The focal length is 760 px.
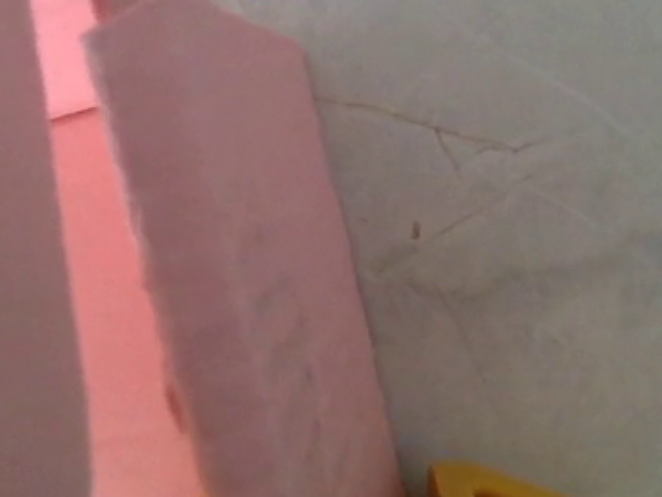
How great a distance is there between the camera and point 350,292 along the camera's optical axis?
0.084 meters

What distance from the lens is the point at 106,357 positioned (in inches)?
3.95

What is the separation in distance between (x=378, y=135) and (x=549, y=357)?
0.032m

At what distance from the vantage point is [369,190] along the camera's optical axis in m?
0.088

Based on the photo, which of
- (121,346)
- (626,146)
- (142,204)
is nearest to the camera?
(142,204)

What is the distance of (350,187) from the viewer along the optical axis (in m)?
0.088

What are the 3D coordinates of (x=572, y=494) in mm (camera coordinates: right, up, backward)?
(29, -29, -90)

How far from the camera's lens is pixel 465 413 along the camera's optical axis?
9.1 cm

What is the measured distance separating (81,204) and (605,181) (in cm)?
6.4

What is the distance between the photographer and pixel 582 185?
0.082 m

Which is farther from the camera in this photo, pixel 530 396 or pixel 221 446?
pixel 530 396

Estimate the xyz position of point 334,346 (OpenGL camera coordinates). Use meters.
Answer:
(0.000, -0.009, -0.073)

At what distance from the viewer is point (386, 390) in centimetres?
9.3

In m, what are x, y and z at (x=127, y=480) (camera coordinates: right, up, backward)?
(-0.028, -0.032, -0.105)

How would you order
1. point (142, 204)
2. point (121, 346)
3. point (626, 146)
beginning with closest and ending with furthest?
1. point (142, 204)
2. point (626, 146)
3. point (121, 346)

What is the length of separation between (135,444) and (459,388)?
0.146 feet

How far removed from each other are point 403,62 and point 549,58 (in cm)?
1.6

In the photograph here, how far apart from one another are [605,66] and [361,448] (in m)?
0.047

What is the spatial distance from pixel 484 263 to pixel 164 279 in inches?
1.87

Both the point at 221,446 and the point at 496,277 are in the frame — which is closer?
the point at 221,446

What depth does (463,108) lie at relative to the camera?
0.083 metres

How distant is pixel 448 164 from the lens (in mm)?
85

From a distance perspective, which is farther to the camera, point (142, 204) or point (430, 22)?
point (430, 22)
